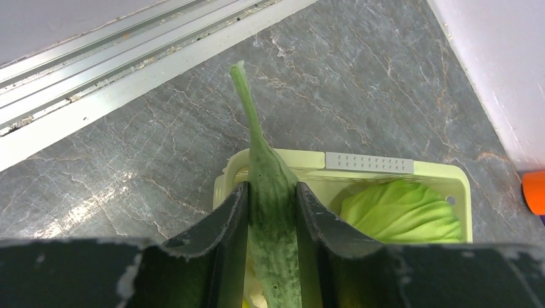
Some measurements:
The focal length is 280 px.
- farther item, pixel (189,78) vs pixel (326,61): Pixel (326,61).
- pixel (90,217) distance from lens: 0.20 m.
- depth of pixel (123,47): 0.23 m.
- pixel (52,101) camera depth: 0.20 m.
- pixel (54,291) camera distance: 0.03 m.
